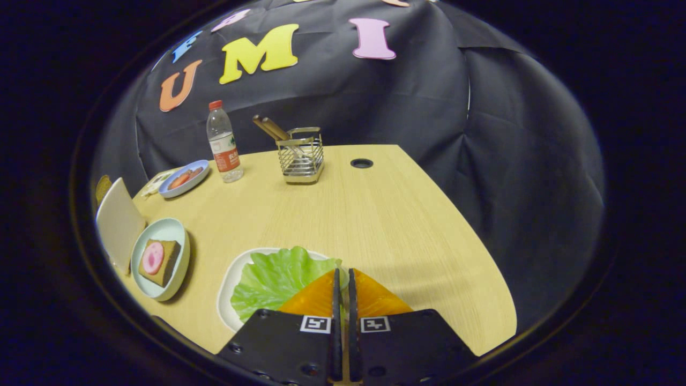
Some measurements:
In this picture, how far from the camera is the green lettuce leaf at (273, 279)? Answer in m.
0.142 m.
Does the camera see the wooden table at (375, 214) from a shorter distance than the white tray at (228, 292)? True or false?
False.
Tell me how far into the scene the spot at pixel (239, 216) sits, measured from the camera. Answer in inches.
10.1 in.
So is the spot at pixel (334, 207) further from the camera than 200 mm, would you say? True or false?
True.
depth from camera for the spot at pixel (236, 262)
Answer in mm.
164 mm.
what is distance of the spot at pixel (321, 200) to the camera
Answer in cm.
30.0 cm.
